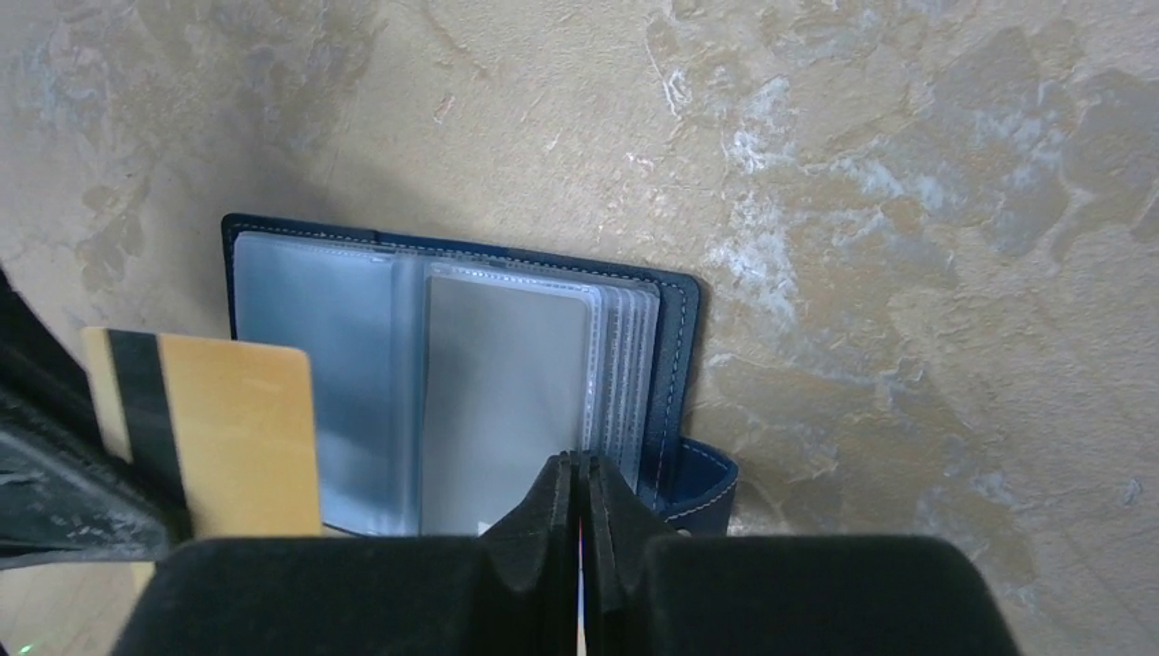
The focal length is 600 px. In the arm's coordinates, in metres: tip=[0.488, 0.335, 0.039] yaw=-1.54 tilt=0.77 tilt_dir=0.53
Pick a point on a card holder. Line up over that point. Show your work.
Card holder: pixel (500, 356)
Where the gripper would land: (592, 434)
Error right in the image ~ -0.027 m
Error up in the image ~ 0.019 m
Image right, in the arm's axes = (cos(yaw), sin(yaw)) = (cos(-1.54), sin(-1.54)) = (0.031, -1.000)
Image up, in the arm's axes = (-sin(yaw), cos(yaw)) = (1.000, 0.031)
Move = error right * image right + error up * image up = -0.027 * (0.031, -1.000) + 0.019 * (1.000, 0.031) = (0.018, 0.028) m
Goal = tip + move = (0.488, 0.335) + (0.018, 0.028) = (0.506, 0.363) m
Length of the move = sqrt(0.018**2 + 0.028**2) = 0.033 m
Lined up before moving (within 0.02 m)? 0.033 >= 0.02, so no
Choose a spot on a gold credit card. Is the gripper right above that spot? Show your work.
Gold credit card: pixel (202, 403)
Where the gripper would land: (592, 434)
Error right in the image ~ -0.082 m
Error up in the image ~ 0.011 m
Image right, in the arm's axes = (cos(yaw), sin(yaw)) = (cos(-1.54), sin(-1.54)) = (0.031, -1.000)
Image up, in the arm's axes = (-sin(yaw), cos(yaw)) = (1.000, 0.031)
Move = error right * image right + error up * image up = -0.082 * (0.031, -1.000) + 0.011 * (1.000, 0.031) = (0.008, 0.082) m
Goal = tip + move = (0.488, 0.335) + (0.008, 0.082) = (0.496, 0.417) m
Length of the move = sqrt(0.008**2 + 0.082**2) = 0.082 m
Lined up (within 0.02 m)? 0.082 >= 0.02, so no
